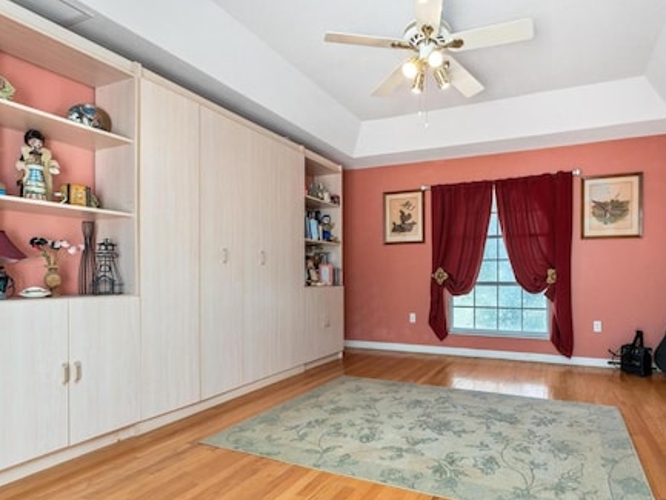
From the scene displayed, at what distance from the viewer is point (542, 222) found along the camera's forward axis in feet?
13.7

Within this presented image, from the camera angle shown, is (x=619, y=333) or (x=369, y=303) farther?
(x=369, y=303)

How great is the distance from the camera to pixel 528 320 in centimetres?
439

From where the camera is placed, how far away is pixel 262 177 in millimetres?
3792

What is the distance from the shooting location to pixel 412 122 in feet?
15.1

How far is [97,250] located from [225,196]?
0.98m

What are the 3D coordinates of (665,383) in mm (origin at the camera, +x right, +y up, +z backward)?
(3052, -1232, -3174)

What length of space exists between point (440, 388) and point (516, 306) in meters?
1.71

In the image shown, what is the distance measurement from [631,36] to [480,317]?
3.17 meters

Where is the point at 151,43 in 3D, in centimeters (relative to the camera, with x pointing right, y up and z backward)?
(-110, 128, -275)

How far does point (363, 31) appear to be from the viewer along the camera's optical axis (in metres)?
3.05

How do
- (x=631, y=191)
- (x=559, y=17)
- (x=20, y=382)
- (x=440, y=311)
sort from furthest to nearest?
1. (x=440, y=311)
2. (x=631, y=191)
3. (x=559, y=17)
4. (x=20, y=382)

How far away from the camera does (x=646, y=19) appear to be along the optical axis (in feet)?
8.40

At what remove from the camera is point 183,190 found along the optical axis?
3.12 metres

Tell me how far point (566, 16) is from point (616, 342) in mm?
3204

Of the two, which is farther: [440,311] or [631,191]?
[440,311]

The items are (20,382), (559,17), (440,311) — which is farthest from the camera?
(440,311)

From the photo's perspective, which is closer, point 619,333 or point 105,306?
point 105,306

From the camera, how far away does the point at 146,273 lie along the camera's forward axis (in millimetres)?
2848

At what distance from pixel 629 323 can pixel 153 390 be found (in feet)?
14.5

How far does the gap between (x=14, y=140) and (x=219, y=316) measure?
5.39ft

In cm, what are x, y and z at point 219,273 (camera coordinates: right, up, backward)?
(-88, -20, -337)

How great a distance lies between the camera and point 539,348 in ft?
13.8
